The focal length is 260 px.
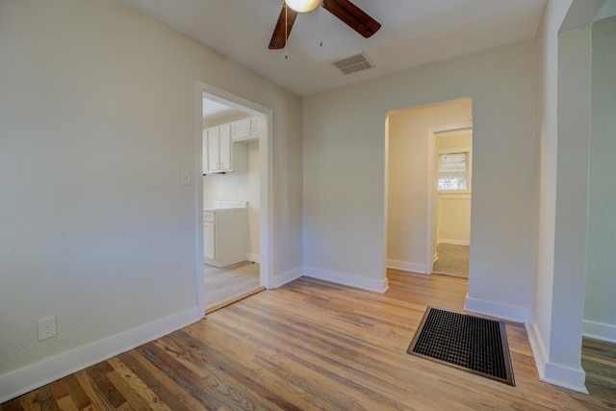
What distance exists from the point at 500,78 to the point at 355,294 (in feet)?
8.37

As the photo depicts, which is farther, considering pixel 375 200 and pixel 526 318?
pixel 375 200

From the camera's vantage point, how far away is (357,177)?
10.4 ft

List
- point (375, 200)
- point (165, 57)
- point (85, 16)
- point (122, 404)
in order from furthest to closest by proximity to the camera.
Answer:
point (375, 200) > point (165, 57) > point (85, 16) > point (122, 404)

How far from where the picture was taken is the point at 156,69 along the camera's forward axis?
2020mm

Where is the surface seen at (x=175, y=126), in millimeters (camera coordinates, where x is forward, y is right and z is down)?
(2141, -1100, -656)

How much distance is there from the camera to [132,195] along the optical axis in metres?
1.90

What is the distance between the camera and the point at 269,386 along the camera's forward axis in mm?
1536

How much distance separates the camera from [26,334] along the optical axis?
1489 millimetres

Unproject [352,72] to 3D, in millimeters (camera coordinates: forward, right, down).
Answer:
(2852, 495, -1470)

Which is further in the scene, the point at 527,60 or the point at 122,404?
the point at 527,60

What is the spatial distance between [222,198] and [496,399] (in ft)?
14.5

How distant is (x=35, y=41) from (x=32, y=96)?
319mm

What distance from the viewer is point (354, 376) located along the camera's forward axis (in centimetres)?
162

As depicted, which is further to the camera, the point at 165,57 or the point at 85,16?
the point at 165,57

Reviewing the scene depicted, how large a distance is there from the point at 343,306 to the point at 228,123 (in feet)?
10.7

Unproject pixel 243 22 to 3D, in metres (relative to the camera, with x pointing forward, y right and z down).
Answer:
(2.02, -0.51, -1.44)

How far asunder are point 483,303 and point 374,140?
200 cm

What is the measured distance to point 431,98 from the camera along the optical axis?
8.73 ft

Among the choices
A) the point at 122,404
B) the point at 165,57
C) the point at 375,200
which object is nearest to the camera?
the point at 122,404

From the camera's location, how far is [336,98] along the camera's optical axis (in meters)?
3.28

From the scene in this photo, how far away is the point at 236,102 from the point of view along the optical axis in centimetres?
262

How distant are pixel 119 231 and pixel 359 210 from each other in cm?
238
